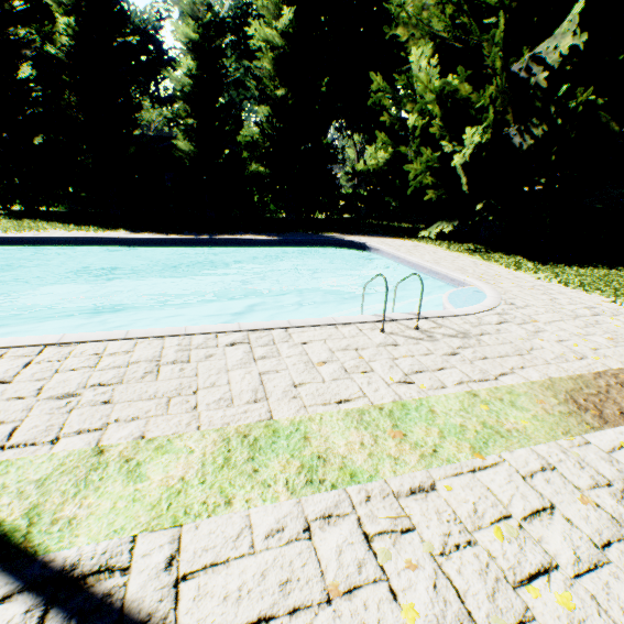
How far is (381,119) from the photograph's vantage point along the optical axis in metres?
17.0

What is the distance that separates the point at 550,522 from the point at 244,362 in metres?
3.56

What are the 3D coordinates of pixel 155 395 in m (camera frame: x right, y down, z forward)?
(-1.73, 0.93, 3.97)

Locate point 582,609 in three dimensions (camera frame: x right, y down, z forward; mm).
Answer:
(1616, 1771, 2087)

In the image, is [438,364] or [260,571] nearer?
[260,571]

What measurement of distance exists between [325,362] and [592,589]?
3277 millimetres

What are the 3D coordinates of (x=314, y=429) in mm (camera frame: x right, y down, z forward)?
(25, 1178, 3543)

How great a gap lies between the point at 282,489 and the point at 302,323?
349 cm

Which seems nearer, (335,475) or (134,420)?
(335,475)

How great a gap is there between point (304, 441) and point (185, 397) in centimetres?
148

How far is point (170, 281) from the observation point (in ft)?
48.7

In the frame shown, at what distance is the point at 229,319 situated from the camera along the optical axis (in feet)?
40.6

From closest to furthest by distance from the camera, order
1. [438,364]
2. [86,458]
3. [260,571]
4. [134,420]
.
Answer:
1. [260,571]
2. [86,458]
3. [134,420]
4. [438,364]

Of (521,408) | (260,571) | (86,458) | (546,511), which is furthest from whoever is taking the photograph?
(521,408)

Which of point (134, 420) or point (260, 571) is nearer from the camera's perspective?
point (260, 571)

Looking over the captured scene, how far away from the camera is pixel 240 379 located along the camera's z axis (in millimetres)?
4375

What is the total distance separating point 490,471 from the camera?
309 cm

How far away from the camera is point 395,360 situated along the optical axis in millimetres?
5022

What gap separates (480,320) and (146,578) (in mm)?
6407

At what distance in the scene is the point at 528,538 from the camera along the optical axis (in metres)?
2.50

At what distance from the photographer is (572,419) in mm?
3863

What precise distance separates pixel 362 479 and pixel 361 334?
311 centimetres

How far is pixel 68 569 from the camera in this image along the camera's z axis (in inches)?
87.2
